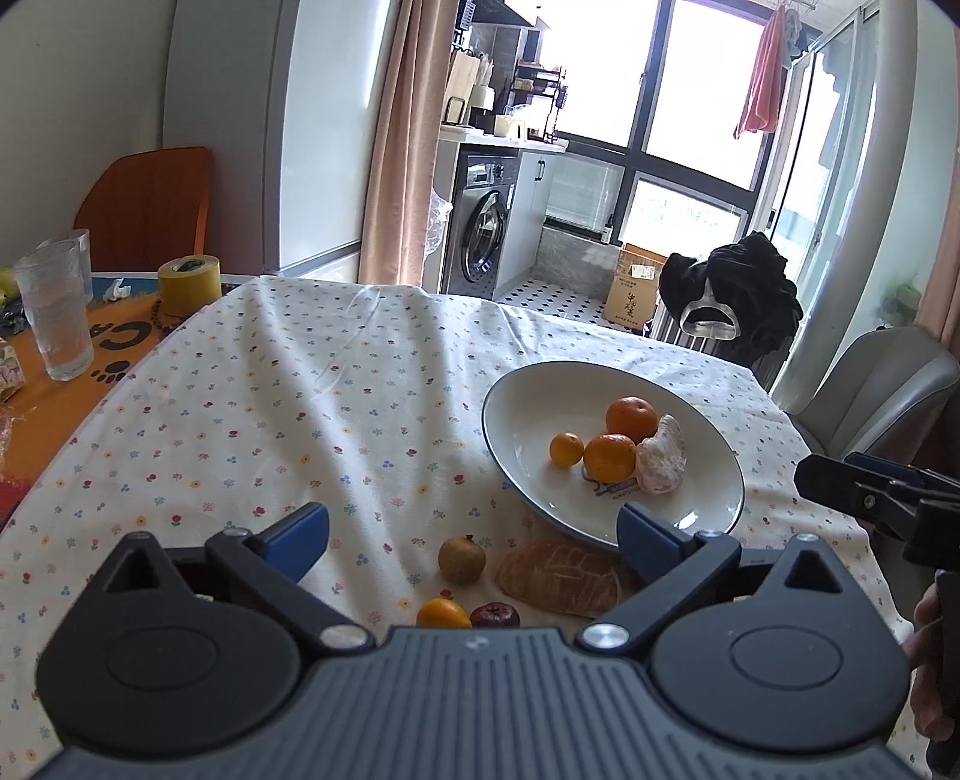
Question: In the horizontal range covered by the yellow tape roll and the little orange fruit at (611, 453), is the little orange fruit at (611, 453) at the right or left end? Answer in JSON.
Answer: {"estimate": "right"}

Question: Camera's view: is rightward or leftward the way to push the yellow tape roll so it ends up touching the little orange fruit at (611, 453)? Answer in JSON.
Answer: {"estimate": "rightward"}

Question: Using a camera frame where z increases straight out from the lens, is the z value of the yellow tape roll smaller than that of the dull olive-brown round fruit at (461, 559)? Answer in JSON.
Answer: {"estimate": "no"}

